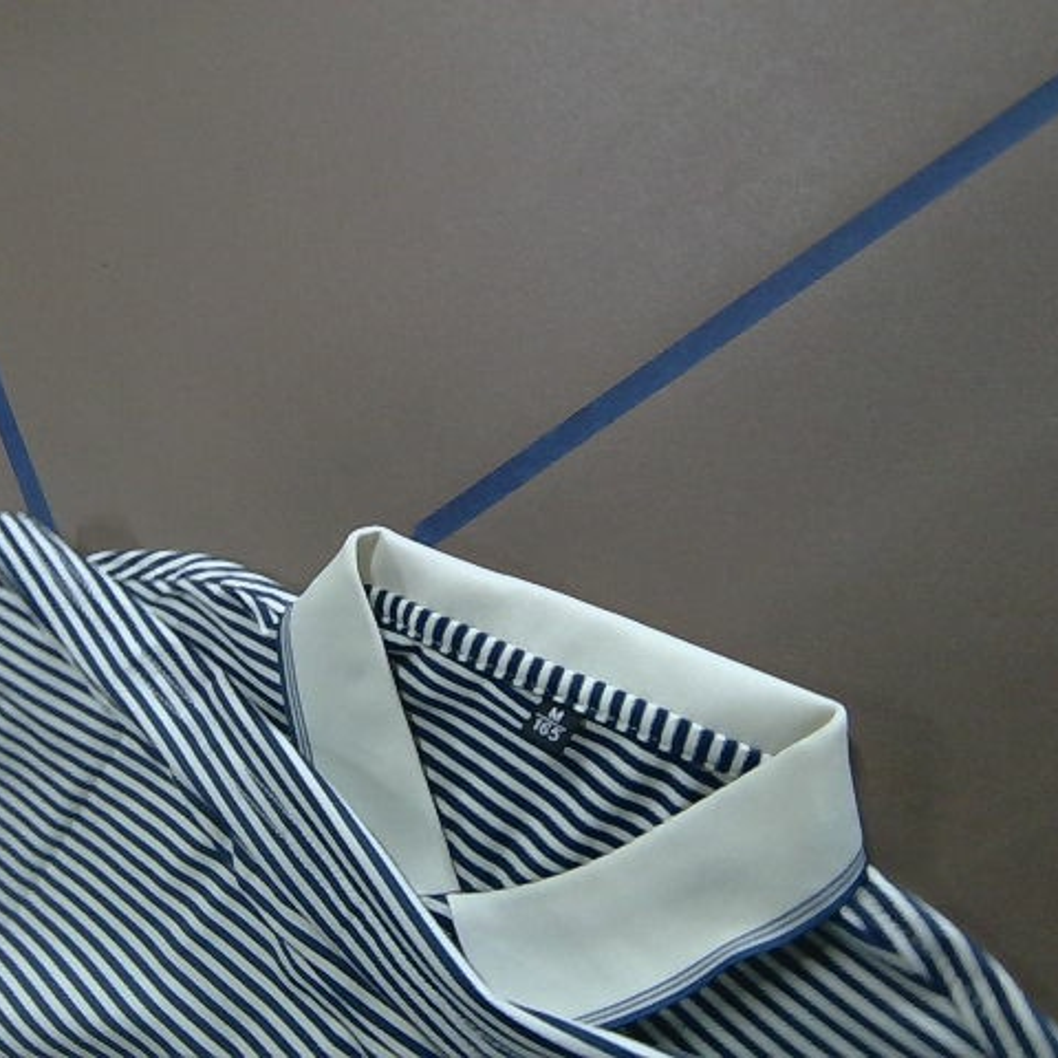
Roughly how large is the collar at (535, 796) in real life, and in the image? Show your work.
Actual span: about 16.1 cm
Endpoints: (293, 699), (825, 912)
Apparent span = sqrt((825 - 293)^2 + (912 - 699)^2) = 573 px
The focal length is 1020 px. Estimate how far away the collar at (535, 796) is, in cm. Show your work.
Depth = focal length * actual span / apparent span = 1020 * 16.1 / 573 = 28.7 cm
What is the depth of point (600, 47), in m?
0.351
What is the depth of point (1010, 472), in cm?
27.3
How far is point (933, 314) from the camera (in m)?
0.289
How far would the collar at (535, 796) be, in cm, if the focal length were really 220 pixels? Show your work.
Depth = focal length * actual span / apparent span = 220 * 16.1 / 573 = 6.2 cm
